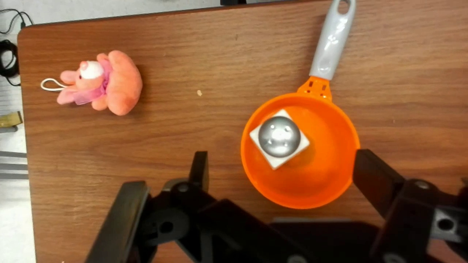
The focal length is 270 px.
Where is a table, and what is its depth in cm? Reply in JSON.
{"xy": [175, 128], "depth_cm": 25.2}
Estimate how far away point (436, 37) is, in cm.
21.5
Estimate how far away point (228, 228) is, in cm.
8.4
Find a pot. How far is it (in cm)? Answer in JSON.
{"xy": [322, 173], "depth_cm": 22.3}
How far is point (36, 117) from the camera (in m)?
0.273
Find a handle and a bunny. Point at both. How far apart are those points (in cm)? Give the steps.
Handle: pixel (331, 44), depth ≈ 19.8 cm
Bunny: pixel (122, 85), depth ≈ 22.7 cm
Gap across the image ≈ 16.8 cm
Depth gap = 22.7 - 19.8 = 2.9 cm
Straight-line distance = sqrt(gap across the image^2 + depth gap^2) = sqrt(16.8^2 + 2.9^2) = 17.0 cm
